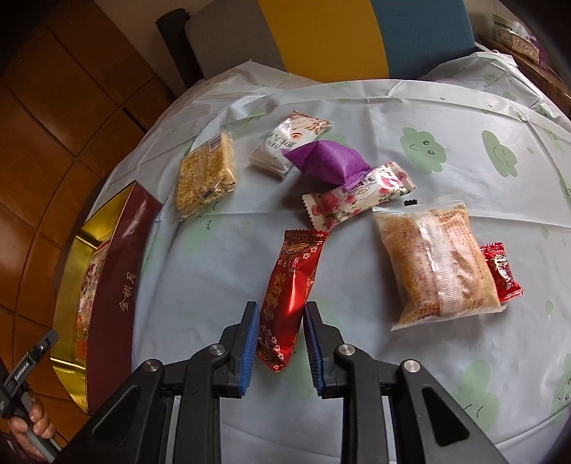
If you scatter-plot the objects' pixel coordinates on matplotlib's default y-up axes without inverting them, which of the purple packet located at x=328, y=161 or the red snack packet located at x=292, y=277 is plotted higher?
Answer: the red snack packet
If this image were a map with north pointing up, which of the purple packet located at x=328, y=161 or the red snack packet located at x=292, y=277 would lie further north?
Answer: the purple packet
